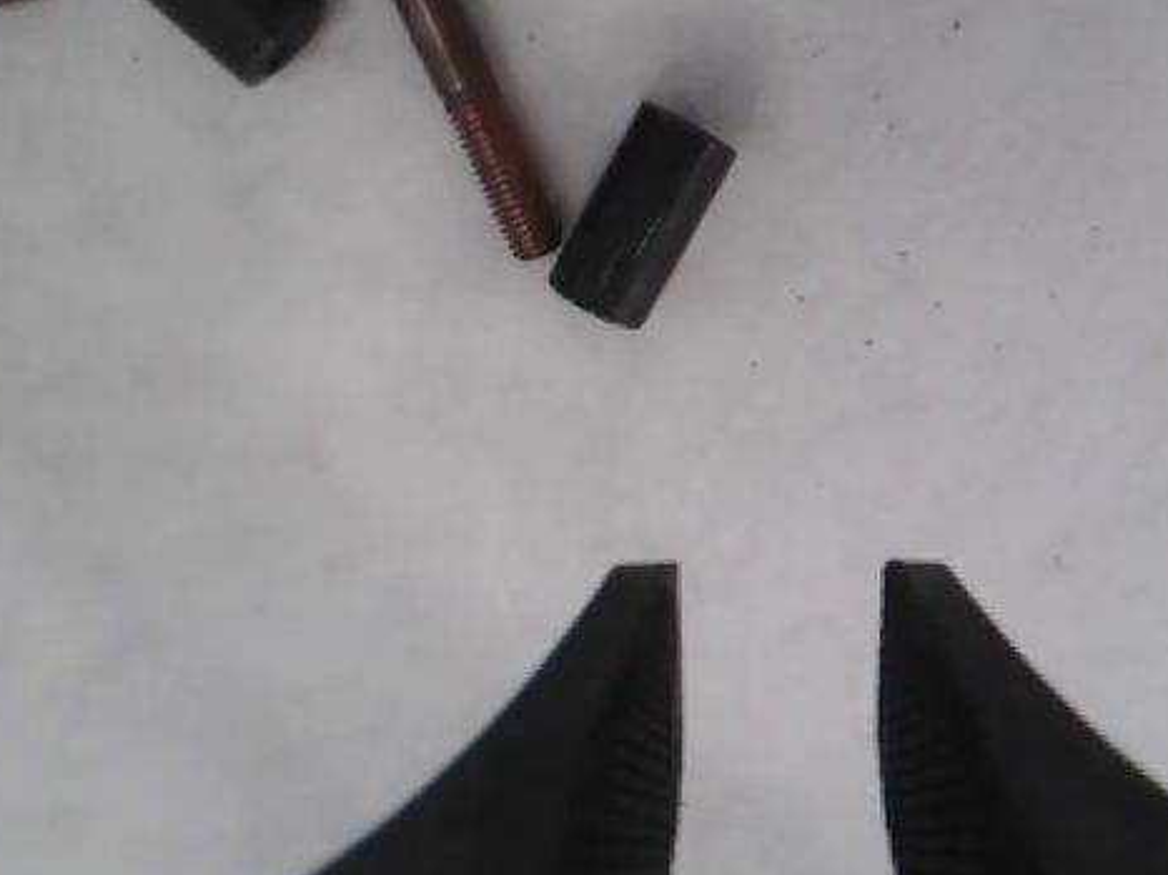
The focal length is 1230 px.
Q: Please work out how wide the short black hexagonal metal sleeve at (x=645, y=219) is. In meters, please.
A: roughly 0.017 m
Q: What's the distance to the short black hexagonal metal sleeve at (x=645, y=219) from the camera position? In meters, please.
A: roughly 0.197 m
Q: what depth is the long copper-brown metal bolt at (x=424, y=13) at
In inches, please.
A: roughly 7.5 in
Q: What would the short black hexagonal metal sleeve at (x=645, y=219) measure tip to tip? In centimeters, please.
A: roughly 3.5 cm
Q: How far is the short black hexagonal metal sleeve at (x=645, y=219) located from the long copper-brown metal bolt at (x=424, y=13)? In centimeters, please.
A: roughly 4.6 cm
